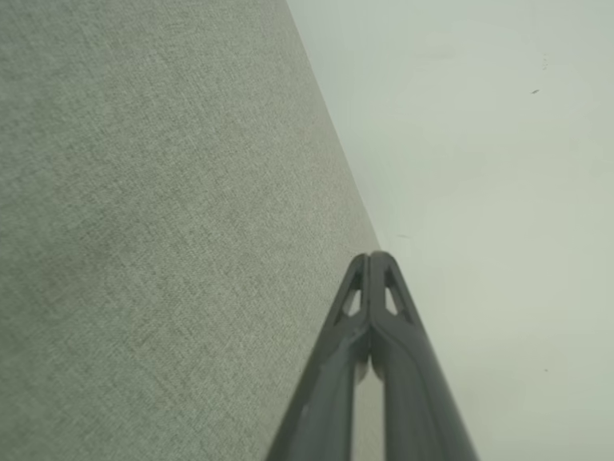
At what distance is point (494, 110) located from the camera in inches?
17.65

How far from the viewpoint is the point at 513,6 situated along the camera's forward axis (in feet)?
1.346

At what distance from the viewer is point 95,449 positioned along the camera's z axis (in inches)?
5.36

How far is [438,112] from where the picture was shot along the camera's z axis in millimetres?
467

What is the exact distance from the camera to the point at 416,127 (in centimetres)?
48.0

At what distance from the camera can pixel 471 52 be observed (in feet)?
1.430

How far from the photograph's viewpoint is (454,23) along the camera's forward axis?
1.419 feet

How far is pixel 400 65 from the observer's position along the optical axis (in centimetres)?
46.3
